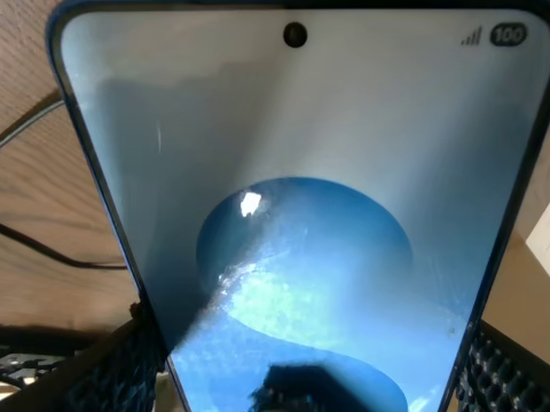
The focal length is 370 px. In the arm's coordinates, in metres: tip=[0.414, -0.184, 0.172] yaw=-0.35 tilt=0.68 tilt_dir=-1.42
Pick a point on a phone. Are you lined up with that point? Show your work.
Phone: at (311, 133)
Where the gripper would land if lowered vertically: (306, 338)
Error right in the image ≈ 0.010 m
Error up in the image ≈ 0.052 m
Image right, in the arm's axes = (cos(yaw), sin(yaw)) = (cos(-0.35), sin(-0.35)) = (0.939, -0.343)
Image up, in the arm's axes = (-sin(yaw), cos(yaw)) = (0.343, 0.939)
Move = error right × image right + error up × image up = 0.010 × (0.939, -0.343) + 0.052 × (0.343, 0.939) = (0.027, 0.045) m
Target = tip + move = (0.414, -0.184) + (0.027, 0.045) = (0.441, -0.139) m
Distance to move = √(0.027² + 0.045²) = 0.052 m
Lined up (within 0.02 m)? 0.052 ≥ 0.02, so no
